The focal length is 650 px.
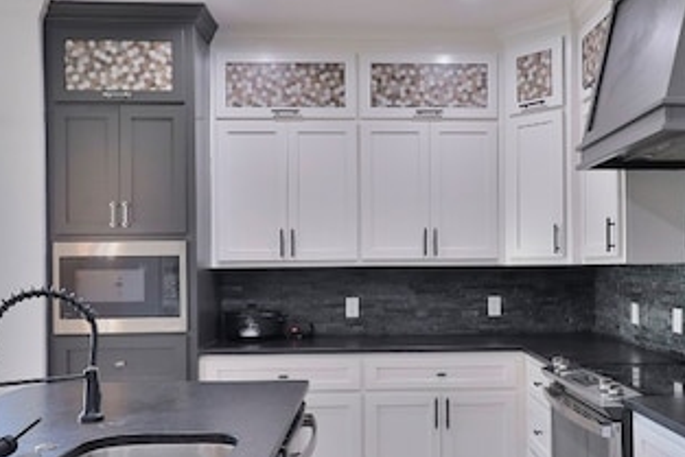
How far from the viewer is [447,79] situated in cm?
389

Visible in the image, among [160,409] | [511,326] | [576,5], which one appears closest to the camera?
[160,409]

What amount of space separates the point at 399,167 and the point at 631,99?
1.79 meters

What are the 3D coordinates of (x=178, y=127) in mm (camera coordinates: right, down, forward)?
(-874, -540, 3688)

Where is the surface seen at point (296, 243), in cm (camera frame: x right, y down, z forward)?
(-26, 10, 388)

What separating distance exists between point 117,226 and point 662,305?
287cm

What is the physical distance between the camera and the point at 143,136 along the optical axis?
3.70 metres

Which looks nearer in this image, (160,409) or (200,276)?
(160,409)

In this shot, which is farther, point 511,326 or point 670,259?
point 511,326

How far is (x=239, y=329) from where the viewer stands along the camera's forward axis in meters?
4.00

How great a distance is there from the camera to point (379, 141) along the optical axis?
3880 millimetres

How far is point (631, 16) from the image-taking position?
2.45m

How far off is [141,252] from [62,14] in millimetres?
1325

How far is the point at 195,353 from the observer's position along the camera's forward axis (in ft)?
11.9

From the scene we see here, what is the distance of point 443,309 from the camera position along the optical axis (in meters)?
4.12

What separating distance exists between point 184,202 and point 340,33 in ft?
4.36

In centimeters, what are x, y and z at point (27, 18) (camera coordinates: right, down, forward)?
(-162, -109, 365)

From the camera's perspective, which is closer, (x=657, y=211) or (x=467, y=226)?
(x=657, y=211)

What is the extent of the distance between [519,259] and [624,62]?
1.55 meters

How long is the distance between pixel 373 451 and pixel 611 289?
1.68m

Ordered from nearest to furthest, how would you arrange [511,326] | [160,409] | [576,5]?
[160,409] < [576,5] < [511,326]

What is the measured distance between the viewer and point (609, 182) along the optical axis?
3.09 meters

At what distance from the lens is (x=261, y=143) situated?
3.91 meters
